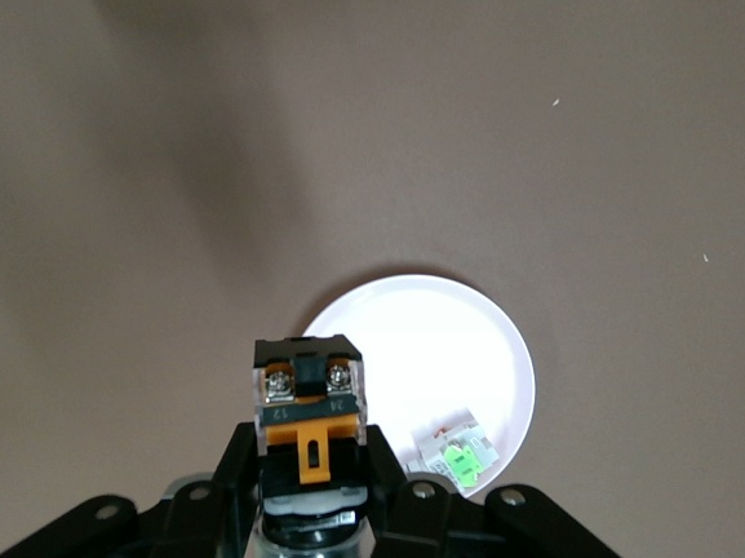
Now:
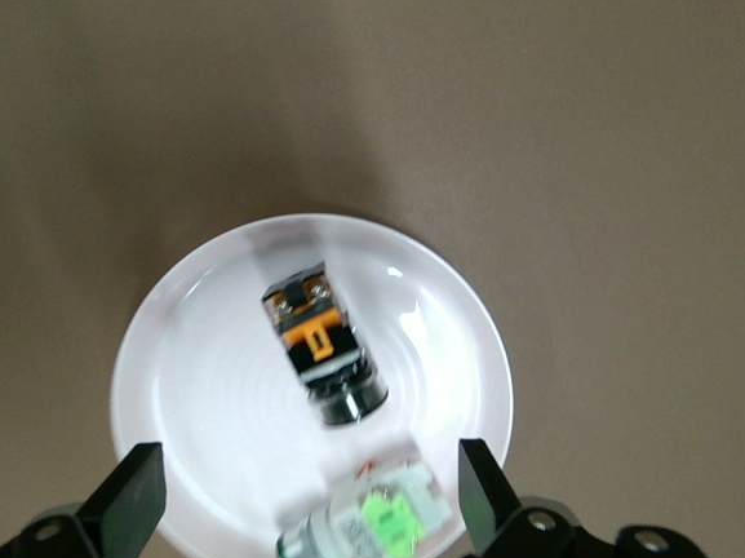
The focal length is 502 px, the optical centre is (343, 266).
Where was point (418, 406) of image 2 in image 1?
[474, 390]
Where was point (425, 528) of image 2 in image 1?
[483, 466]
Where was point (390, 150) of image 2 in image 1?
[452, 230]
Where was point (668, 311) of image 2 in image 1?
[630, 322]
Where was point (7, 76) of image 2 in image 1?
[212, 196]
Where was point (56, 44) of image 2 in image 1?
[242, 175]
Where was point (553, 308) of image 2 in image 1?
[557, 323]
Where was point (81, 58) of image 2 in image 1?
[258, 183]
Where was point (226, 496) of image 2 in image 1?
hidden
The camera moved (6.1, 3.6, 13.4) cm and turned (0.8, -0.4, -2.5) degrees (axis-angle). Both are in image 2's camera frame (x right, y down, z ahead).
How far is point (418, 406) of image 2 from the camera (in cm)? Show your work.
Same point in image 1: (474, 390)
Lens distortion: small
Corrected for the turn = (474, 390) rotated by (-0.8, 0.4, 2.5) degrees = (473, 403)
Parallax in x = 473 − 418 = 55 px
Pixels from centre = 473 − 343 = 130 px
Depth = (focal length × move right − pixels from centre × move ahead) / parallax = (502 × 6.1 − 130 × 13.4) / 55 = (3062.2 − 1742) / 55 = 1320.2 / 55 = 24.0 cm
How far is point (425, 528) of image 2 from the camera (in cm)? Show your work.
Same point in image 1: (483, 466)
Lens distortion: small
Corrected for the turn = (483, 466) rotated by (-0.8, 0.4, 2.5) degrees = (479, 481)
Parallax in x = 479 − 425 = 54 px
Pixels from centre = 479 − 343 = 136 px
Depth = (focal length × move right − pixels from centre × move ahead) / parallax = (502 × 6.1 − 136 × 13.4) / 54 = (3062.2 − 1822.4) / 54 = 1239.8 / 54 = 23.0 cm
